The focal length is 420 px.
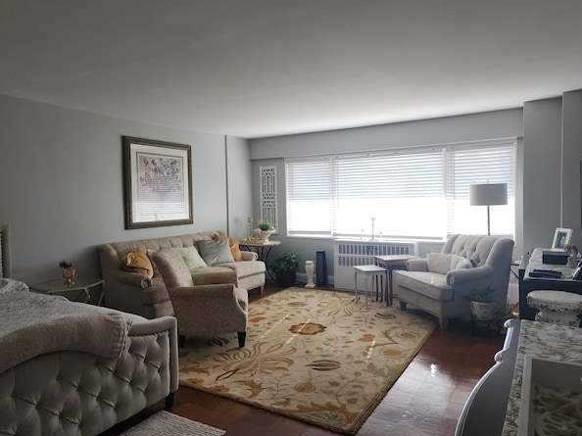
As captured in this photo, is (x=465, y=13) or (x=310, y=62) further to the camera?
(x=310, y=62)

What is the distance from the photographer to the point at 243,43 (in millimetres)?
2835

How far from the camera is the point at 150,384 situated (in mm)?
2663

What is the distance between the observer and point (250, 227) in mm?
7497

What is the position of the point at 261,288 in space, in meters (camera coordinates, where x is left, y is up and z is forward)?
(0.45, -1.06, 6.31)

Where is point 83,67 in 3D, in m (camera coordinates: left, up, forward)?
(1.61, 1.17, 3.23)

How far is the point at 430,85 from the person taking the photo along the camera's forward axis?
4.07m

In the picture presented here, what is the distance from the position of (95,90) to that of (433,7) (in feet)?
10.1

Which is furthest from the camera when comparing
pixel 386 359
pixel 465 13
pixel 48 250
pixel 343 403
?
pixel 48 250

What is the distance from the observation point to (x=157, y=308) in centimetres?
461

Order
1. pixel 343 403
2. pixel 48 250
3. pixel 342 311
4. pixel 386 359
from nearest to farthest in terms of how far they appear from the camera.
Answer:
pixel 343 403
pixel 386 359
pixel 48 250
pixel 342 311

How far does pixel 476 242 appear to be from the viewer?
5.01 meters

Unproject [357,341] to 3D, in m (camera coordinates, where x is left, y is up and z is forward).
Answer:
(-0.66, -1.23, 4.20)

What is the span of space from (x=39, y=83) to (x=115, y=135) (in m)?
1.52

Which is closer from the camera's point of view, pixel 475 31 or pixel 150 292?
pixel 475 31

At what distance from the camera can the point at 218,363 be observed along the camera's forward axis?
368 centimetres

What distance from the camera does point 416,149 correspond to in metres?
6.15

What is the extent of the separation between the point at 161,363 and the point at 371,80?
2.92m

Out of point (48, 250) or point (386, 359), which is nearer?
point (386, 359)

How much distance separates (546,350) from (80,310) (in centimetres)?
298

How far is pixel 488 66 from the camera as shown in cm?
350

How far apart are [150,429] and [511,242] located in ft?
12.9

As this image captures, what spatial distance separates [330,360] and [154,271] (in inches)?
99.5
